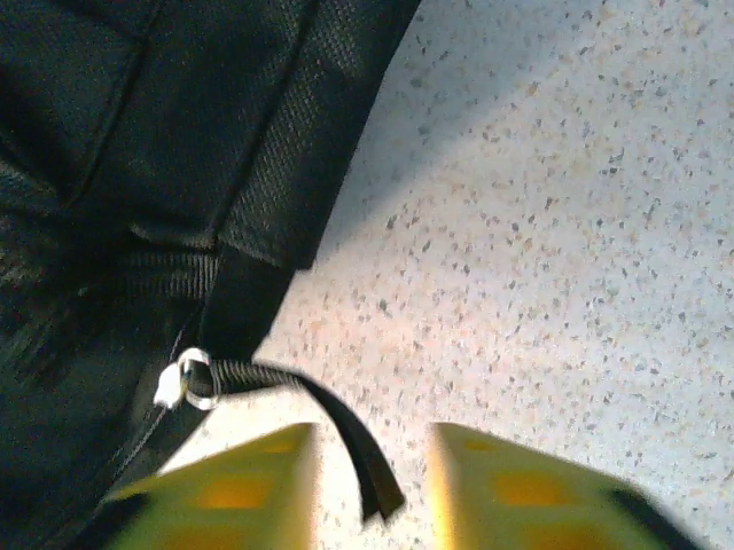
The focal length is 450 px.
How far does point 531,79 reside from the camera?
0.167 metres

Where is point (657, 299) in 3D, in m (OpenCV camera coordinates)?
(0.115, 0.008, 0.177)

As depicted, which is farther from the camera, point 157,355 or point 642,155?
point 642,155

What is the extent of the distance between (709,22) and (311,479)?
20.9 centimetres

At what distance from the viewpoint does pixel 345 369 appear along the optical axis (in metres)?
0.176

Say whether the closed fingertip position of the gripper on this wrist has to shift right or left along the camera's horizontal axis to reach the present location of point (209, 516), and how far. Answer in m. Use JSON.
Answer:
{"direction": "left", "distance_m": 0.023}

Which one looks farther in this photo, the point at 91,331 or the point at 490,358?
the point at 490,358

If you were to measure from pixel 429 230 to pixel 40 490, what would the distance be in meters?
0.141

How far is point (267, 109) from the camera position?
0.311 feet

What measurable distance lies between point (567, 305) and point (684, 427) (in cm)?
7.3

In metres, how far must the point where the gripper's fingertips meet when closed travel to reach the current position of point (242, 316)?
0.043

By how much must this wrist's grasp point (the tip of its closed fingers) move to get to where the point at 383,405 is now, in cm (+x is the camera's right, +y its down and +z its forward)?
(0.5, 1.5, 8.5)

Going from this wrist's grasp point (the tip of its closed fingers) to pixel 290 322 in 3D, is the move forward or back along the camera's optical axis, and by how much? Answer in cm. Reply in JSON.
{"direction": "forward", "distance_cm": 8.1}

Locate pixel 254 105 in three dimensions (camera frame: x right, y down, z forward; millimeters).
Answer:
(-24, -37, 94)

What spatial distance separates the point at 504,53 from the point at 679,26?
67 millimetres

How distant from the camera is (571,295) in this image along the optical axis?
0.176m

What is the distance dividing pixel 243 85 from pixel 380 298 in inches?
3.86

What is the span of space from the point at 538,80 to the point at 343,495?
179mm

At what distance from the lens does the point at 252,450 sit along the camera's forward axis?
0.253 feet

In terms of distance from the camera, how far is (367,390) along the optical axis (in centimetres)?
17.7

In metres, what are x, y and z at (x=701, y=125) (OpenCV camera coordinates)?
(0.128, -0.059, 0.170)

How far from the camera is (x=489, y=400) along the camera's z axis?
0.588ft

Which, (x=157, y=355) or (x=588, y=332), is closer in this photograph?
(x=157, y=355)

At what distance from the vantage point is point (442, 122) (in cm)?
16.7

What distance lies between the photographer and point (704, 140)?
171 millimetres
